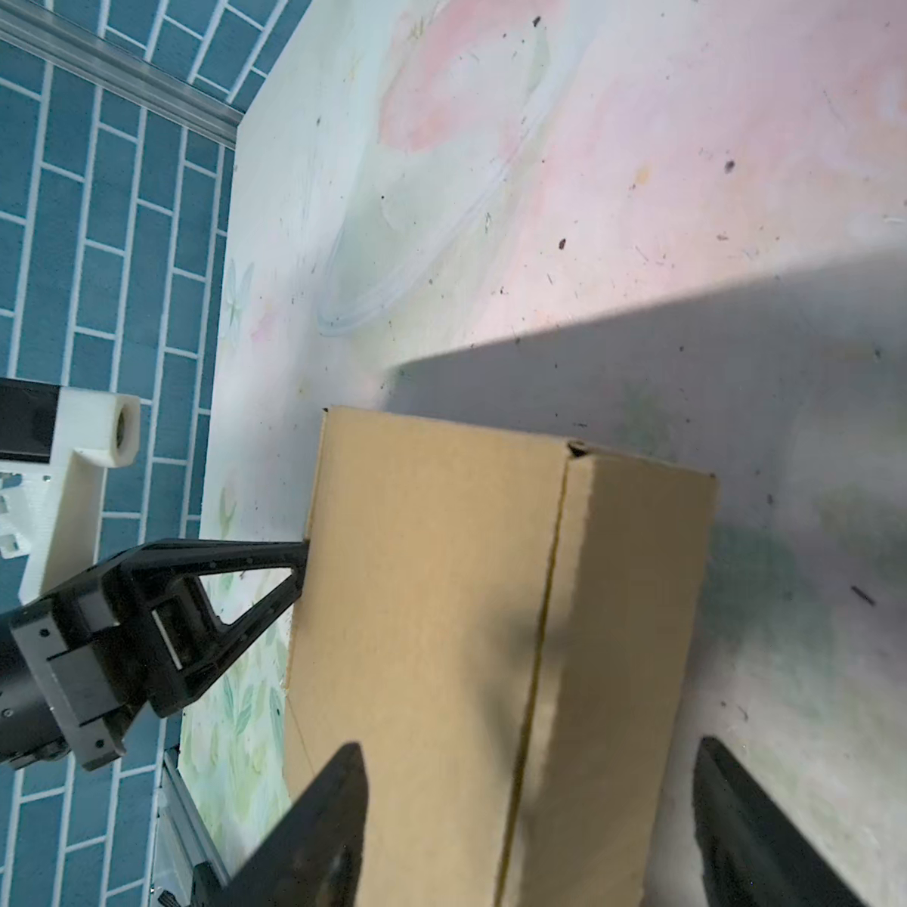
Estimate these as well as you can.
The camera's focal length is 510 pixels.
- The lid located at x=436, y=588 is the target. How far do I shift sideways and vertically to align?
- 0.8 inches to the left / 0.1 inches up.
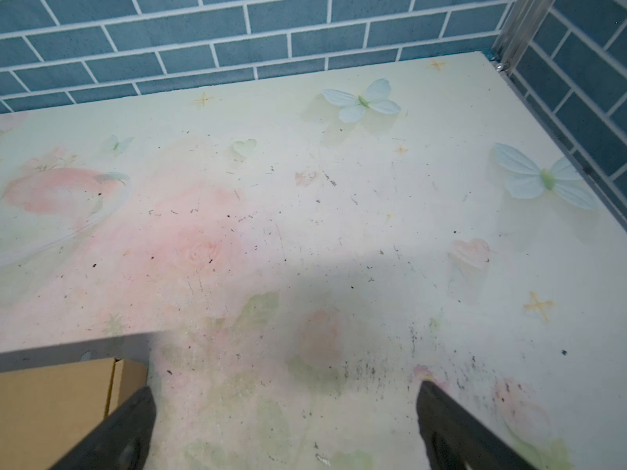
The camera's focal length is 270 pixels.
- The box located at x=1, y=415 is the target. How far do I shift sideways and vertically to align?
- 8.1 inches to the left / 4.2 inches down.
